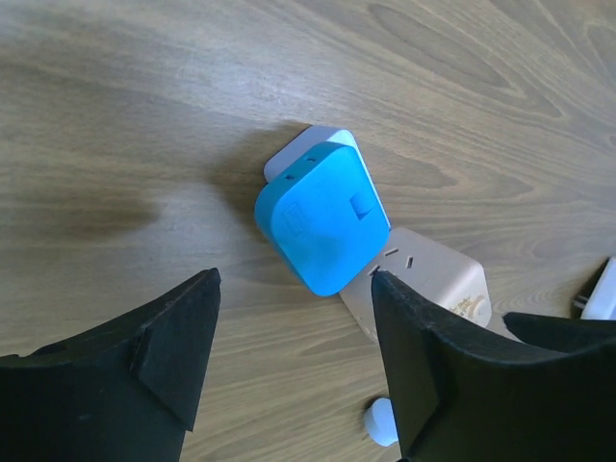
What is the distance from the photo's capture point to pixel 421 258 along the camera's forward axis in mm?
199

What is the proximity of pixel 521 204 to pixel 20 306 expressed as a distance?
401mm

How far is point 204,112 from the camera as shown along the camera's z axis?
0.166m

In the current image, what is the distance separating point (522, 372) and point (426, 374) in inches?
1.55

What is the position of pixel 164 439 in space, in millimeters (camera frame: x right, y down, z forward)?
(-37, 51, 93)

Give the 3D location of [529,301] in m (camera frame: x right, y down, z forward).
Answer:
(0.284, 0.085, 0.483)

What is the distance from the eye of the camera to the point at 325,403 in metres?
0.301

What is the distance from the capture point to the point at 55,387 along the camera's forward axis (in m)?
0.054

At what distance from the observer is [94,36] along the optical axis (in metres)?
0.135

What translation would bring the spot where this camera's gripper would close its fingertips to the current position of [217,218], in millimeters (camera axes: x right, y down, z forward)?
(-41, -25, 39)

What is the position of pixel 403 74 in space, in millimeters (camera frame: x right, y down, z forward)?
(56, -97, 225)

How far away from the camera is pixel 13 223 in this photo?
0.461 ft

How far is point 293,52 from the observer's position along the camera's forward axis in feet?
0.592

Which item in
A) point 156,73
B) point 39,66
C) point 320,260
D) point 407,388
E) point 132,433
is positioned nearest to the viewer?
point 132,433

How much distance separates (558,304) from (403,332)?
0.574m

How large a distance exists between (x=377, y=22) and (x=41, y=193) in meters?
0.181

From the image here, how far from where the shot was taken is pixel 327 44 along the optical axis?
7.46 inches

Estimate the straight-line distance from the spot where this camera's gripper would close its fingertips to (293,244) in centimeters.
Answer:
1.8

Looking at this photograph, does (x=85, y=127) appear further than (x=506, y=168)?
No

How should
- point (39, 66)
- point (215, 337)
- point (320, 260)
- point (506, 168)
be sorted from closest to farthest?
point (39, 66) → point (320, 260) → point (215, 337) → point (506, 168)

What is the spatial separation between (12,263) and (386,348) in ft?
0.477

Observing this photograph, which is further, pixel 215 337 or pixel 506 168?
pixel 506 168

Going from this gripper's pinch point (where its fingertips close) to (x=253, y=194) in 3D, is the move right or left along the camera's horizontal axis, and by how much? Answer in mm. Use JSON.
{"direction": "left", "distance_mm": 24}

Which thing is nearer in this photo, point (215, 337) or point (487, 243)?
point (215, 337)

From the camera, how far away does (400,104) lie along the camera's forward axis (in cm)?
23.2

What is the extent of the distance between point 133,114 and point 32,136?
3.6cm

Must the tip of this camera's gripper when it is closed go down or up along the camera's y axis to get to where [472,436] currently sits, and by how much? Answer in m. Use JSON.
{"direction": "down", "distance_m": 0.019}
